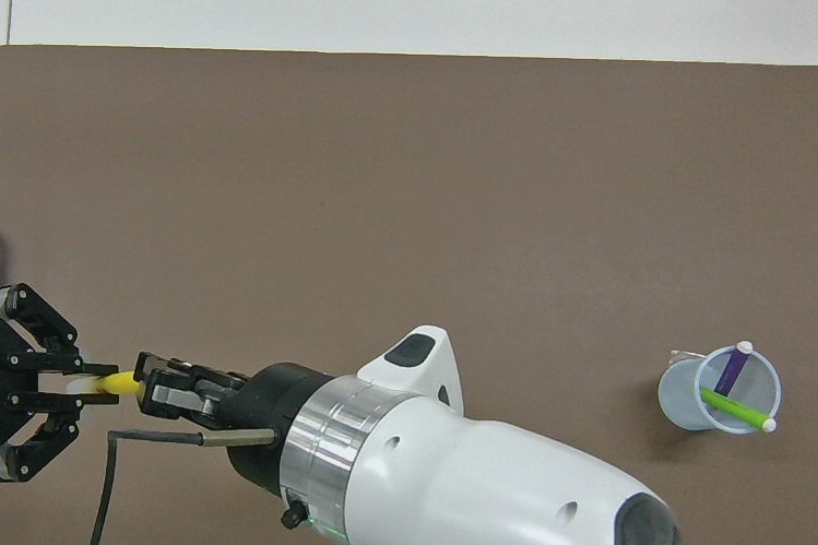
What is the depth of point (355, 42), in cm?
93.5
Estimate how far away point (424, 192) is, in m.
0.917
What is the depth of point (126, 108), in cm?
92.8
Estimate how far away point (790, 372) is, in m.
0.879
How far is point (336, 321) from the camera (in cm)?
88.6
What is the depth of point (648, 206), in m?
0.913
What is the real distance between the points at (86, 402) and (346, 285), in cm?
41.5
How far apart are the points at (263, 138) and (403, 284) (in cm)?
25.1
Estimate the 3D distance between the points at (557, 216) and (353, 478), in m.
0.657
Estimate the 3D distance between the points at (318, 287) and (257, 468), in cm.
50.2
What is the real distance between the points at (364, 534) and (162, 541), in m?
0.550
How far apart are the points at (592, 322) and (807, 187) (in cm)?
32.6
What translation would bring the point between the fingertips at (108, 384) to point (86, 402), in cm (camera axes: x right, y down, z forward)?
-0.6, 1.1, -3.6
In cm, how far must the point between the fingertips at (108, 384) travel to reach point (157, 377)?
16.8
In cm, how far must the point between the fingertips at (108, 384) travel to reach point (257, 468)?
22.0
